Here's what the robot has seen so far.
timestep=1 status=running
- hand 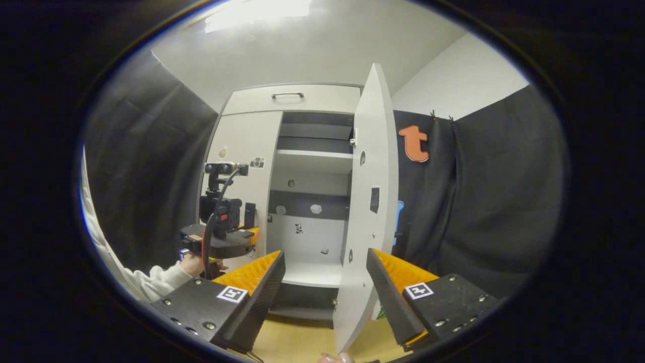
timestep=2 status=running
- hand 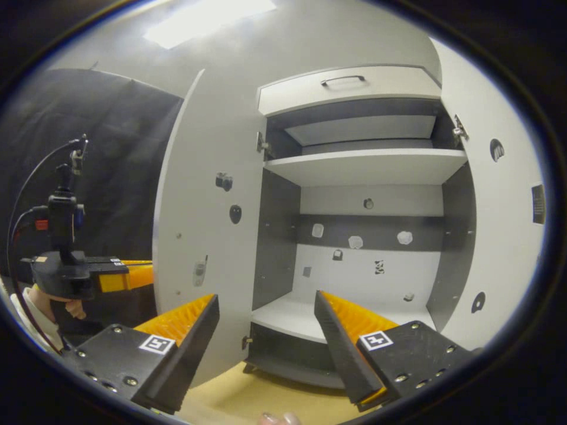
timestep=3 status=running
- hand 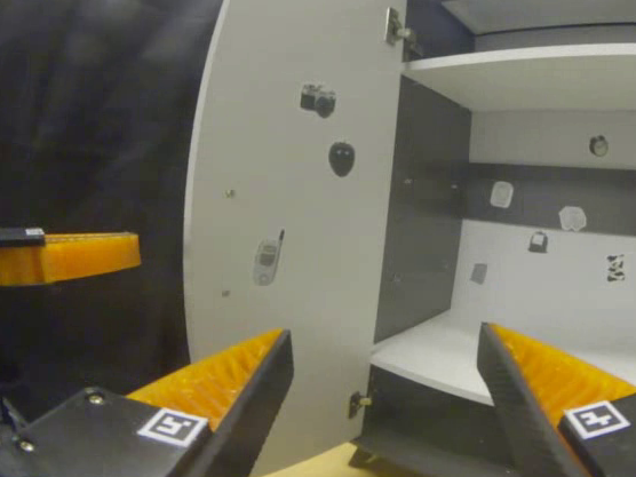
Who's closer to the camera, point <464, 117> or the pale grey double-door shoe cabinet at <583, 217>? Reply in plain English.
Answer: Comparing point <464, 117> and the pale grey double-door shoe cabinet at <583, 217>, the smaller distance from the camera belongs to the pale grey double-door shoe cabinet at <583, 217>.
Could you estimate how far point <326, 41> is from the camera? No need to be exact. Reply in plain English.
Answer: By my estimate, point <326, 41> is 332 mm from the camera.
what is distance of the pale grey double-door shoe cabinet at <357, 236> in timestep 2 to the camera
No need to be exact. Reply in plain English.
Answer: The distance from the camera to the pale grey double-door shoe cabinet at <357, 236> in timestep 2 comes out to 606 mm.
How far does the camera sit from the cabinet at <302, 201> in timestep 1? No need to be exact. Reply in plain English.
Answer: The camera is separated from the cabinet at <302, 201> in timestep 1 by 731 mm.
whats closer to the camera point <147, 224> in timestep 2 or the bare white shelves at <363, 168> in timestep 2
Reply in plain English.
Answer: Measured from the camera, the closer of point <147, 224> in timestep 2 and the bare white shelves at <363, 168> in timestep 2 is the bare white shelves at <363, 168> in timestep 2.
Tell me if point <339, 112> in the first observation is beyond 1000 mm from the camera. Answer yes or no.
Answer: No.
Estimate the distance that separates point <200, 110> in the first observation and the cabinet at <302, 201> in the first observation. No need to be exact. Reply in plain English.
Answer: The Euclidean distance from point <200, 110> in the first observation to the cabinet at <302, 201> in the first observation measures 984 mm.
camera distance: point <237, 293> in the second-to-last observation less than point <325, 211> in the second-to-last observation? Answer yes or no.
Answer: Yes.
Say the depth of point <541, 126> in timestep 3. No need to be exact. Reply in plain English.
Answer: Seen from the camera, point <541, 126> in timestep 3 lies at a depth of 541 mm.
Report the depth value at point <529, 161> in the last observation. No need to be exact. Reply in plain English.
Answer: Point <529, 161> in the last observation sits 574 mm from the camera.
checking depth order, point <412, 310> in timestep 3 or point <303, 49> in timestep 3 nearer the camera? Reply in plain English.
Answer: Of point <412, 310> in timestep 3 and point <303, 49> in timestep 3, the shallower in depth is point <303, 49> in timestep 3.
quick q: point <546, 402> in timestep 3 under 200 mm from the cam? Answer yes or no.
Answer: Yes.
